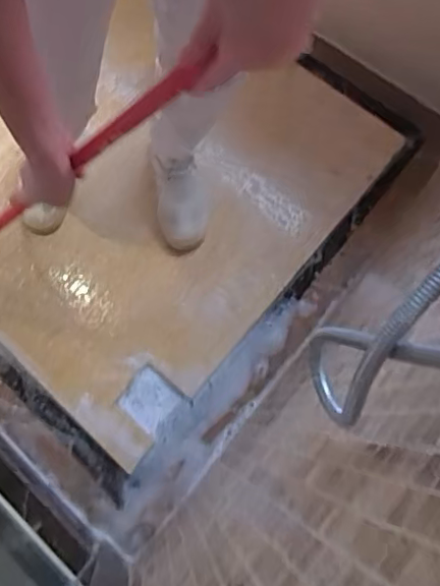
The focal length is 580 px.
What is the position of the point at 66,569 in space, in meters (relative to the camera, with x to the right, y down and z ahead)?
(-0.242, 0.412, 0.940)

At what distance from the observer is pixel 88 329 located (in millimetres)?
1121

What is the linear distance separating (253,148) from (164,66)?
436mm

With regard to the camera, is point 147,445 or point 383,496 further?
point 147,445

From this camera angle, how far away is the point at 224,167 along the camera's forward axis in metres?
1.204

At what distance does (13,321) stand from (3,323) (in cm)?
1.9

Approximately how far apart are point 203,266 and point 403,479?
2.568 ft

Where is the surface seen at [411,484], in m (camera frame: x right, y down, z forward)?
(0.109, 0.109, 0.397)

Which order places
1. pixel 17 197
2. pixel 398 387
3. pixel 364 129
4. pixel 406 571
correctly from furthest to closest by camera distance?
pixel 364 129
pixel 17 197
pixel 398 387
pixel 406 571

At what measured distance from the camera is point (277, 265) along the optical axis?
3.892ft

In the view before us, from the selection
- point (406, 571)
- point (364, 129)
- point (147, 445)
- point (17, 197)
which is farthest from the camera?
point (364, 129)

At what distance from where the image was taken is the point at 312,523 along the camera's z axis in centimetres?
49.5

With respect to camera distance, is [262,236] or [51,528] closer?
[51,528]

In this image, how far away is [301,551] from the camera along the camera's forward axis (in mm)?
472

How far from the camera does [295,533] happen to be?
0.514 metres

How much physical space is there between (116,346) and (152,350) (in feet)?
0.226

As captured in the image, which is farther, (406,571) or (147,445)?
(147,445)

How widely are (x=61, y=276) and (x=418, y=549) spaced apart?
903 millimetres

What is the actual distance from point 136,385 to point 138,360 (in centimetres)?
4.5

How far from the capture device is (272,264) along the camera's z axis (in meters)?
1.184

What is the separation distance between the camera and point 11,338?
3.536 feet

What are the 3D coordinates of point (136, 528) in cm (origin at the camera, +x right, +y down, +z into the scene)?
(-15.5, 40.0, 108.4)

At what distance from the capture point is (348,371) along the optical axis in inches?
30.82
